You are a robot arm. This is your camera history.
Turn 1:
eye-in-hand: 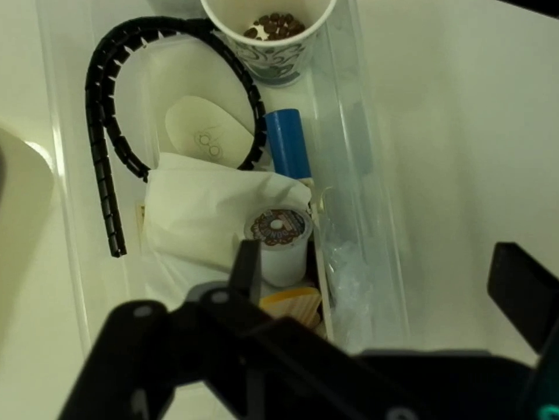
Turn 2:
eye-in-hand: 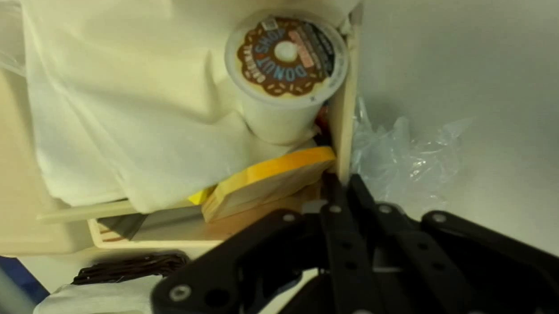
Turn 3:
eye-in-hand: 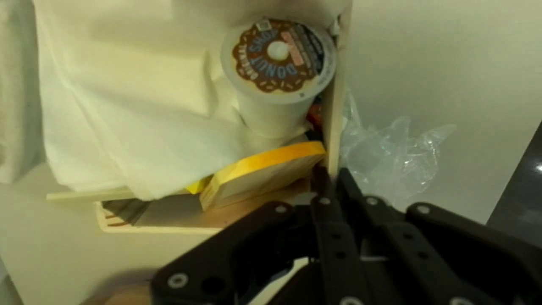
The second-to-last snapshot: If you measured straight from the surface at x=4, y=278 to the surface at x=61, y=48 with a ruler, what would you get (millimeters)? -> 428mm.
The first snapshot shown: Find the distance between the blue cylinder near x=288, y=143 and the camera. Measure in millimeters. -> 353mm.
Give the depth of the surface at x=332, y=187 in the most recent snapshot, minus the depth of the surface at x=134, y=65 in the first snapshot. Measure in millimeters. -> -243mm.
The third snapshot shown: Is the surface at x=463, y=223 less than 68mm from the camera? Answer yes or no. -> No.
